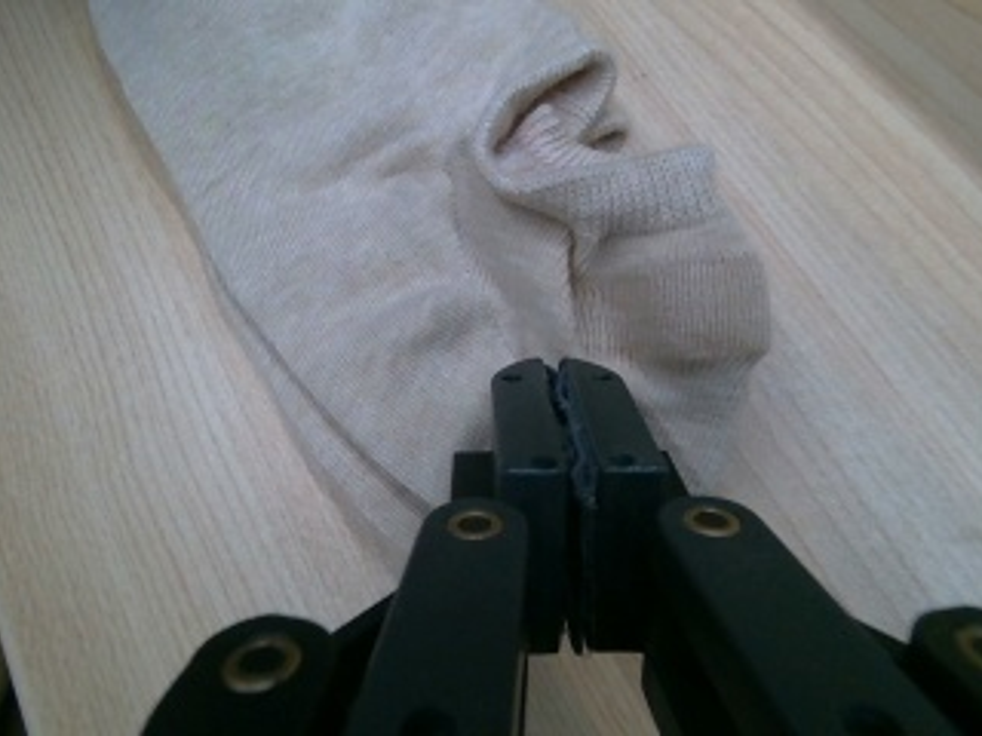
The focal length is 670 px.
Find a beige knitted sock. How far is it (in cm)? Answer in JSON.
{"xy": [443, 237], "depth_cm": 11.8}
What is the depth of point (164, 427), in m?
0.127
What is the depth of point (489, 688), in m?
0.048
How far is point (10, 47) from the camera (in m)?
0.164
